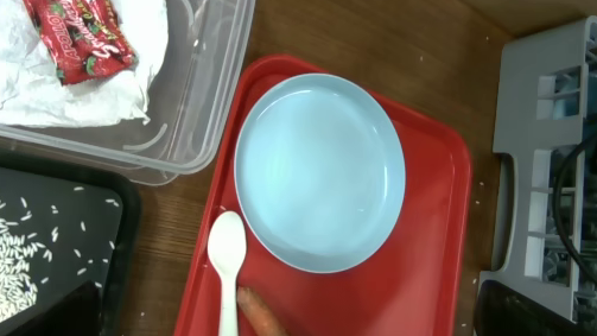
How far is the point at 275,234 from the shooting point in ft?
1.144

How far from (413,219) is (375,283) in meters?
0.085

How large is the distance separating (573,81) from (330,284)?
0.366 meters

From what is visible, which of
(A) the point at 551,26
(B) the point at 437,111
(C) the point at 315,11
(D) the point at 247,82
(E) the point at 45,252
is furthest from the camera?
(A) the point at 551,26

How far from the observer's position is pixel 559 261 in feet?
1.353

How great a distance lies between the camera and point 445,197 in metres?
0.457

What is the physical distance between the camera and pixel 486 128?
0.505 m

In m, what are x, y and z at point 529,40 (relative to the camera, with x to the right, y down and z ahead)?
(0.303, -0.166, 0.504)

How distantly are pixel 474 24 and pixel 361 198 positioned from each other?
0.989 ft

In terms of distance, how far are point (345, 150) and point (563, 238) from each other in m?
0.253

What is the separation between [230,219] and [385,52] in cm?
25.8

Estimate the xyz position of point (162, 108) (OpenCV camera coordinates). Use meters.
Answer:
(-0.111, -0.048, 0.310)

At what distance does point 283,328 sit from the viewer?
0.330m

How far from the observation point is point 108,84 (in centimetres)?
27.8

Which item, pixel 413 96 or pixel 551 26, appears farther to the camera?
pixel 551 26

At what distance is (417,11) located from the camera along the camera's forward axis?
1.524 ft

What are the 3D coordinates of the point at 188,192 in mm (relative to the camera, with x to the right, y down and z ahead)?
(-93, 21, 322)

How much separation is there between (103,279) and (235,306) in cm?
10.5

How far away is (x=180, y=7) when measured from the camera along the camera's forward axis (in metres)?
0.323

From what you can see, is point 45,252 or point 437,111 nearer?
point 45,252

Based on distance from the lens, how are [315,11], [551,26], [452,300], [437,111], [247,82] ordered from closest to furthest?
1. [247,82]
2. [315,11]
3. [452,300]
4. [437,111]
5. [551,26]

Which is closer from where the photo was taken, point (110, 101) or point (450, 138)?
point (110, 101)

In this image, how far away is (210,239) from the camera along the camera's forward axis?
317 millimetres
